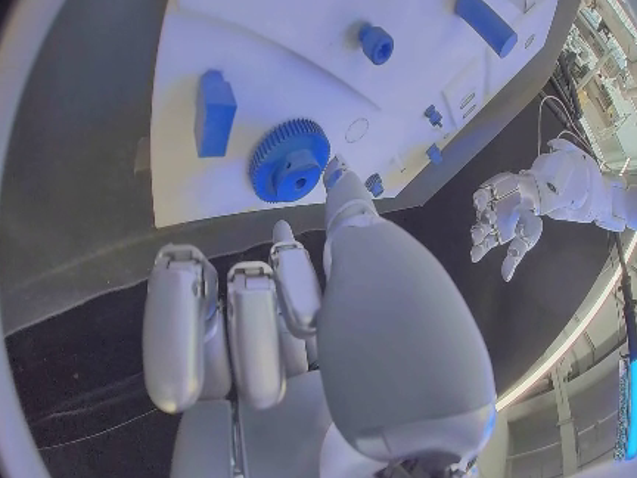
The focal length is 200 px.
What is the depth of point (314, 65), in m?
0.088
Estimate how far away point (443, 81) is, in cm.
15.4
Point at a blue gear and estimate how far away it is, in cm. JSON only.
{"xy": [288, 163], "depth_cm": 11.5}
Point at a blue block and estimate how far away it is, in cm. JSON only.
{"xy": [216, 106], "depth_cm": 5.5}
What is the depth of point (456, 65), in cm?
14.0
